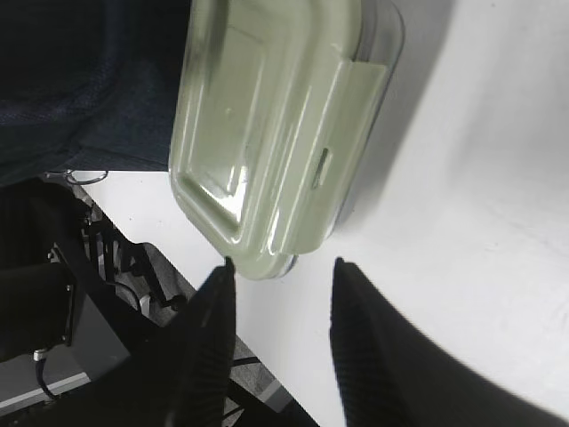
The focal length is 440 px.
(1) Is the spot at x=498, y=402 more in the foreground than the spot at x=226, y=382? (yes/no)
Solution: yes
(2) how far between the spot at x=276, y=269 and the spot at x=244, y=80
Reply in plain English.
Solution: Estimated: 8.4cm.
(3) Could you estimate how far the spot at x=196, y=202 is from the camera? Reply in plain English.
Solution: It's about 22.1cm away.
